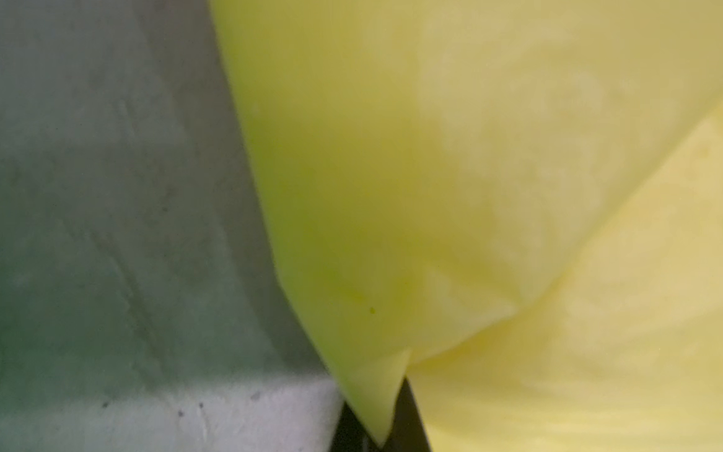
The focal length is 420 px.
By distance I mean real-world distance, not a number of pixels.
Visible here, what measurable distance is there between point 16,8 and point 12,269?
0.049 m

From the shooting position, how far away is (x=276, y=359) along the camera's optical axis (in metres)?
0.105

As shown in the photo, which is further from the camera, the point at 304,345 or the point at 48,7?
the point at 304,345

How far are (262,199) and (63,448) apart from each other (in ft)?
0.269

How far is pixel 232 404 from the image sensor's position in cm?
11.0

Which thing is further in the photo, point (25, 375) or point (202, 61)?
point (25, 375)

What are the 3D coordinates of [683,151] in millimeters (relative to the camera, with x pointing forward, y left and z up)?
(76, -63, 14)

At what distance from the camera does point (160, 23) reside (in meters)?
0.069

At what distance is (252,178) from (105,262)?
3.6 cm

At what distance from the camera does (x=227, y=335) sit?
0.101 meters

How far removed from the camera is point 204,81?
74 mm

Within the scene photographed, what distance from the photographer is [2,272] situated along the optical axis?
0.091 meters

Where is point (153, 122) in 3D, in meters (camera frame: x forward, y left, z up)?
(0.077, 0.038, 0.018)

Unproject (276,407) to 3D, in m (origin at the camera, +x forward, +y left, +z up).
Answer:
(0.111, 0.021, -0.041)

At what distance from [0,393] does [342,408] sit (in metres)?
0.082

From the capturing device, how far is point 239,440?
11.6cm

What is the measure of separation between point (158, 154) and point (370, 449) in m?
0.062

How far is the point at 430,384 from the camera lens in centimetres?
10.3

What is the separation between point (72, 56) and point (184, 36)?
0.063 feet

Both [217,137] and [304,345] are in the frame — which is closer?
[217,137]

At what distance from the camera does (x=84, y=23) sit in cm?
6.9
